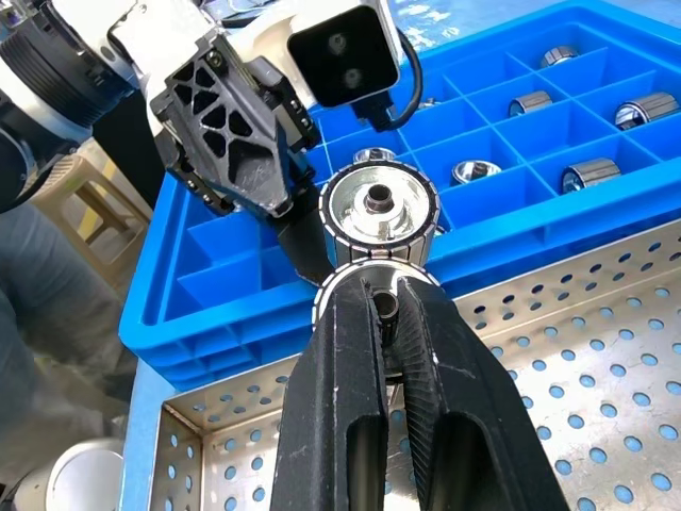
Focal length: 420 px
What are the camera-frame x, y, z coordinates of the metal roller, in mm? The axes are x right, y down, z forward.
(11, -11, 104)
